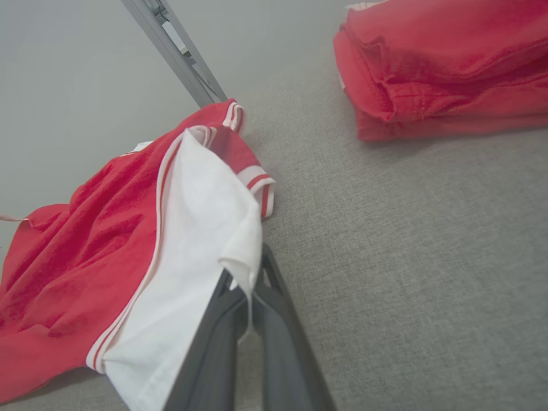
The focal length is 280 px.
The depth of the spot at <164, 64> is 0.622 meters.
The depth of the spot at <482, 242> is 0.127 meters.
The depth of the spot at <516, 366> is 0.101 meters.
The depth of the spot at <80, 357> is 0.164 meters.
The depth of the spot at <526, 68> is 0.143 meters.
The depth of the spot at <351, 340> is 0.127 meters.
